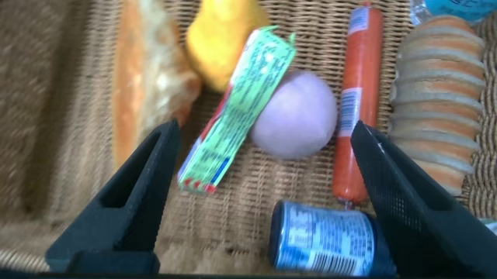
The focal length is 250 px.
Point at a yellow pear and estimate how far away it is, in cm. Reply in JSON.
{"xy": [228, 18], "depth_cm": 15.5}
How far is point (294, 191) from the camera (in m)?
0.22
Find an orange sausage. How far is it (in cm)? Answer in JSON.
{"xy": [363, 57], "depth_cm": 20.7}
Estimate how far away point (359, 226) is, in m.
0.17
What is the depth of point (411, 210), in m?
0.08
